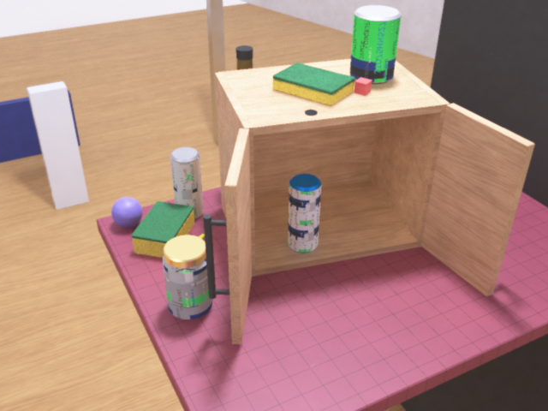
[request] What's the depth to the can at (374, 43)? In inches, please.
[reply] Around 37.5 in.
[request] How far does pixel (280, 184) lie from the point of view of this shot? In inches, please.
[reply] Around 47.0 in.
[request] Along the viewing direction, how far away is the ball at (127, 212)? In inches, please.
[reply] Around 42.9 in.
